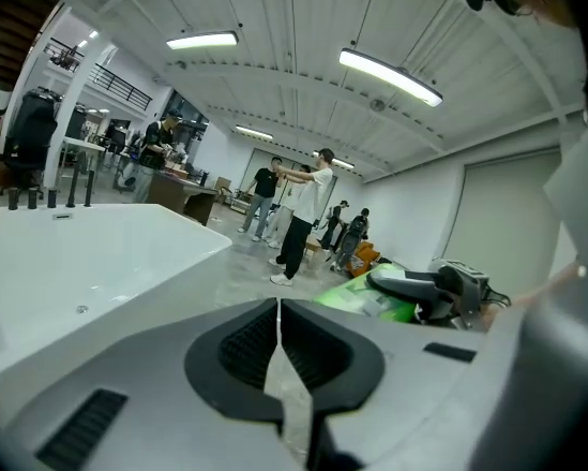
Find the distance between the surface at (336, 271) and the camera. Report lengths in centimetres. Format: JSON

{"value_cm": 352.6}

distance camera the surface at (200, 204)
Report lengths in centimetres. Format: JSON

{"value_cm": 216.7}

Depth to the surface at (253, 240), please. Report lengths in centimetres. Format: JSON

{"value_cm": 326.0}

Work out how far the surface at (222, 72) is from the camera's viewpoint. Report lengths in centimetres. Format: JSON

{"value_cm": 187.7}

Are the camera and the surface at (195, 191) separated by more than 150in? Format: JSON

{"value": false}

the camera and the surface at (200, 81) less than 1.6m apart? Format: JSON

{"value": false}

